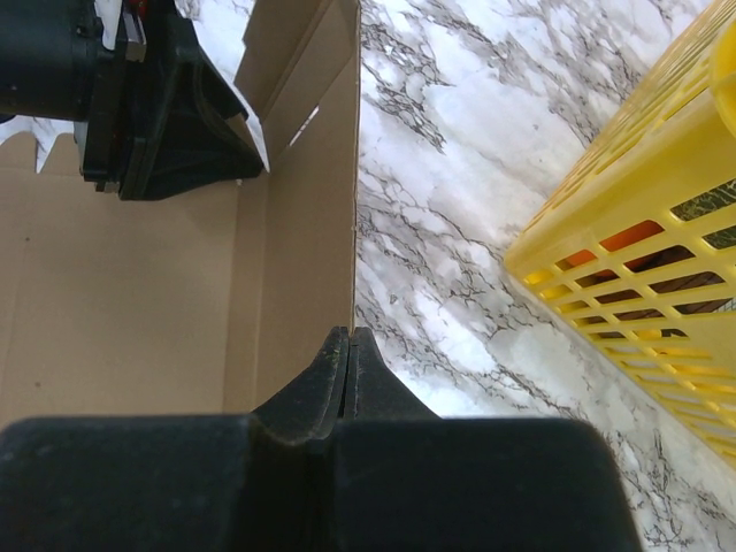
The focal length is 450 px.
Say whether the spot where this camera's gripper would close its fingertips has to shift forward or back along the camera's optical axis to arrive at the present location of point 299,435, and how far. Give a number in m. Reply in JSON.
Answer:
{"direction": "back", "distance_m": 0.082}

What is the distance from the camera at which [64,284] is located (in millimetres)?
277

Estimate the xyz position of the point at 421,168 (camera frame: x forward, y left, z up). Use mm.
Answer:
(334, -37, 81)

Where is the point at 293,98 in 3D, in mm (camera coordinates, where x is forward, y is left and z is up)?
(233, 40, 93)

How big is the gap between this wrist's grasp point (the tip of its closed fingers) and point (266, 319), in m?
0.12

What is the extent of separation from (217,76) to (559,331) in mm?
281

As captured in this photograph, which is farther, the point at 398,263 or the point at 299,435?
the point at 398,263

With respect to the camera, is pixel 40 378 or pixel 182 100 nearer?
pixel 182 100

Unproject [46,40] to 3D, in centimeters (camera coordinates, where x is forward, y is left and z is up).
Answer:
(17.2, 12.5, 9.2)

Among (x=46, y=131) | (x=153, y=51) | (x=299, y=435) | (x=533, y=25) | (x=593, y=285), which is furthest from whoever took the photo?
(x=533, y=25)

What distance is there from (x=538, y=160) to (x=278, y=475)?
35.2cm

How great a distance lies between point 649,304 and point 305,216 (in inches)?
6.73

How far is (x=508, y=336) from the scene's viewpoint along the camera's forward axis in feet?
1.05

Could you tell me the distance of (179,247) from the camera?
0.966ft

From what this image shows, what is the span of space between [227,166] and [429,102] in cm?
16.5

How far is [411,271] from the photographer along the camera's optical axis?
0.32m

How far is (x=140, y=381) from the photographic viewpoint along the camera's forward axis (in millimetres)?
274

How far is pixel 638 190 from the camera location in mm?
164

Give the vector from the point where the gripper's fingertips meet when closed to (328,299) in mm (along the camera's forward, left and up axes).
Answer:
(33, 11, 11)

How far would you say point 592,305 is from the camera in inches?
10.35

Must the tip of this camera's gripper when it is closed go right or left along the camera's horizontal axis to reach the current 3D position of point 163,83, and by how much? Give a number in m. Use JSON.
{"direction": "left", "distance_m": 0.080}

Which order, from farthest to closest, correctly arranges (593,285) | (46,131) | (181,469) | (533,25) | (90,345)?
(533,25) > (46,131) > (90,345) > (593,285) > (181,469)

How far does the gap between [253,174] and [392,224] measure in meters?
0.10

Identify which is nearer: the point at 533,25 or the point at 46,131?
the point at 46,131

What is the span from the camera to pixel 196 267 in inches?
11.59

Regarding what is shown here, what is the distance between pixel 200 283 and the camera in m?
0.29

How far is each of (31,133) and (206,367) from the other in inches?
7.63
